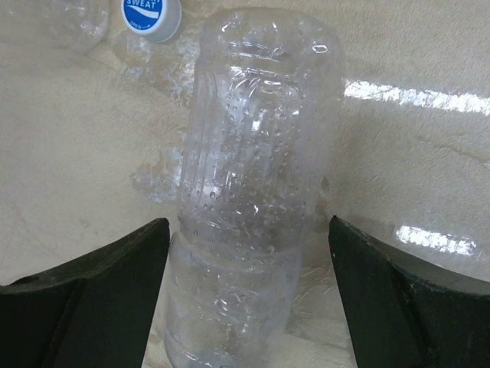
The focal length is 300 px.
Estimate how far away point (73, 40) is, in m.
0.19
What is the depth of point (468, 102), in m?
0.14
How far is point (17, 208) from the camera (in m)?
0.24
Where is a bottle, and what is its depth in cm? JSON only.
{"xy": [269, 86], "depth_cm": 13.9}
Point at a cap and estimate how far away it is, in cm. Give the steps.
Position in the image: (154, 19)
Edge pixels: (125, 21), (180, 21)
Size in the image = 180 - 125 = 55 px
True size ~ 2.9 cm
Depth = focal length * true size / size in the image = 300 * 2.9 / 55 = 15.8 cm
